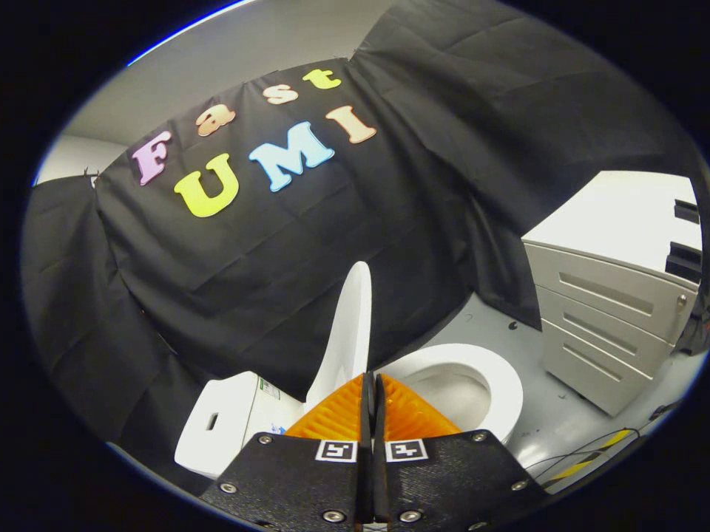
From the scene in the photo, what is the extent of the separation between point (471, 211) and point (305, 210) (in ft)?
2.470

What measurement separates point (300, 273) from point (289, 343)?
0.361 m

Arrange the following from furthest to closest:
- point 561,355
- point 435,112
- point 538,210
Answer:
1. point 435,112
2. point 538,210
3. point 561,355

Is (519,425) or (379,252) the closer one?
(519,425)

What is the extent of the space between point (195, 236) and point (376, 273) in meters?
0.847

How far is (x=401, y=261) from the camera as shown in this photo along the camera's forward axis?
1091 millimetres

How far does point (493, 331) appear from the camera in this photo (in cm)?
76.6

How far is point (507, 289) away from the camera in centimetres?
95.8

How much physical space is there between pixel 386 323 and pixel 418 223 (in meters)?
0.564

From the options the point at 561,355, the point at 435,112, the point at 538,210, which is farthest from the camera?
the point at 435,112

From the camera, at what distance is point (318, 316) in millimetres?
1028

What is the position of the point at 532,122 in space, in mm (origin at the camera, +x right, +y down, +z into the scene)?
(607, -609, 532)

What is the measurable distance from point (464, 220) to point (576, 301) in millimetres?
844

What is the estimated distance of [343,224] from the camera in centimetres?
103.9

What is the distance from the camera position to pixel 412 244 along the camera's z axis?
1.100m

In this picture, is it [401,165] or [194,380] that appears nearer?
[194,380]

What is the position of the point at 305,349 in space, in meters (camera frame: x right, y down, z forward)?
(-0.228, 0.429, 1.015)

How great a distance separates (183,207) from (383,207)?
3.099 ft

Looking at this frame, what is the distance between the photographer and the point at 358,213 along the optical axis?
1.051m

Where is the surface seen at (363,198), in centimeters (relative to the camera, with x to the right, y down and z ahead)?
(3.4, -35.3, 106.3)

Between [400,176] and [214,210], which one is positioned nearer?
[214,210]

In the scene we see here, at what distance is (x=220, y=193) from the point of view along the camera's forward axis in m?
0.943

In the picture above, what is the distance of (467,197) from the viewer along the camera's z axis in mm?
996
